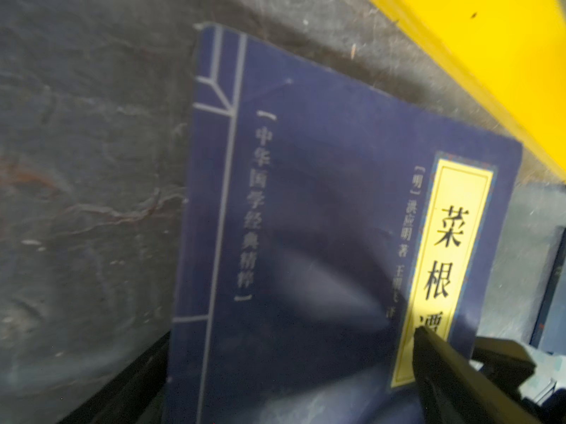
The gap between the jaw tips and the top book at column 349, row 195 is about 59 millimeters.
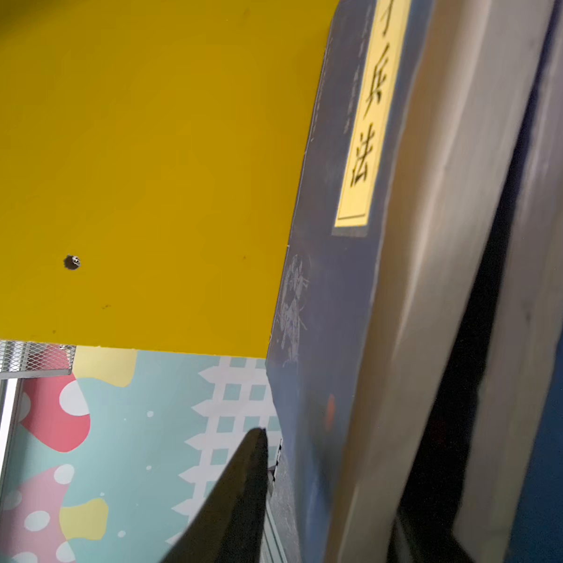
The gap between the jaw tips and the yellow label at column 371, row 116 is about 94 millimeters.
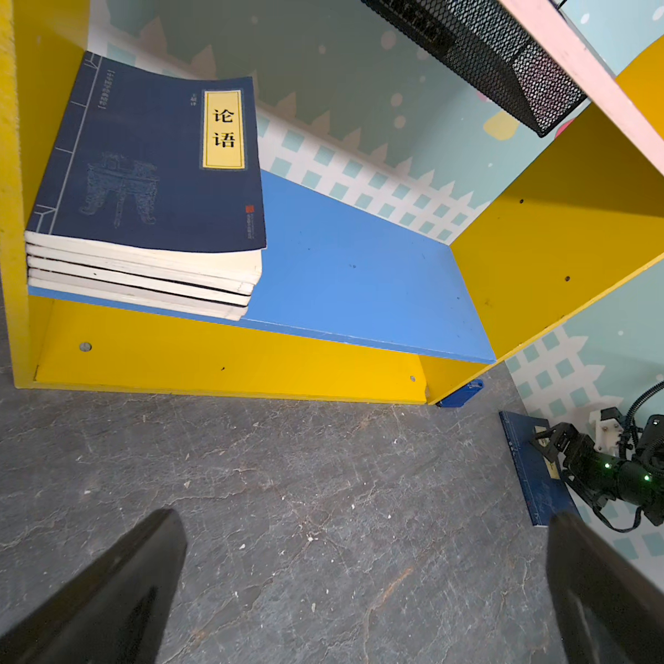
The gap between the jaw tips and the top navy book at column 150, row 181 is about 253 millimeters.
